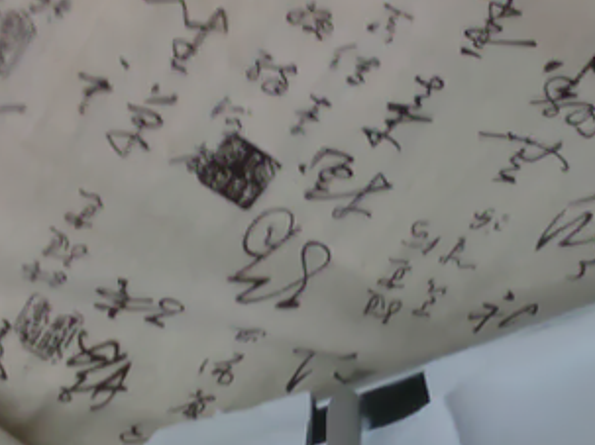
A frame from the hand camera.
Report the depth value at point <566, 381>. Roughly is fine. 366 mm
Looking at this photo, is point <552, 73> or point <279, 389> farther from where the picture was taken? point <279, 389>
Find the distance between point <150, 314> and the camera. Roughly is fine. 451 mm
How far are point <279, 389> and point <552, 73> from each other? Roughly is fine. 211 mm
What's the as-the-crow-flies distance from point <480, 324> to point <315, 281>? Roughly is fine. 88 mm
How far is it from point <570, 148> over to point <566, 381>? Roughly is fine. 113 mm
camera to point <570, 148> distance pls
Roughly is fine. 410 mm
